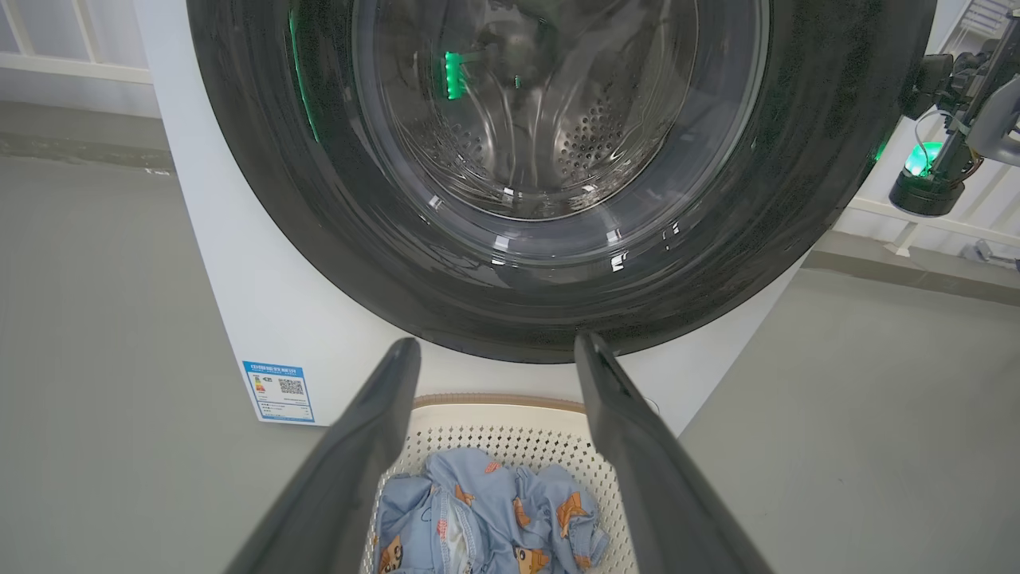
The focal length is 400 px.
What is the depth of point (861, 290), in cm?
118.0
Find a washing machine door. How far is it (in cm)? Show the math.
Location: (374, 255)
Edge pixels: (248, 181), (861, 181)
Size in the image = 861 - 248 = 613 px
Real size: about 46.0 cm
Distance = focal length * real size / size in the image = 400 * 46.0 / 613 = 30.0 cm
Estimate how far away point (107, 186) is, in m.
0.90
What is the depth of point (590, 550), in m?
0.41
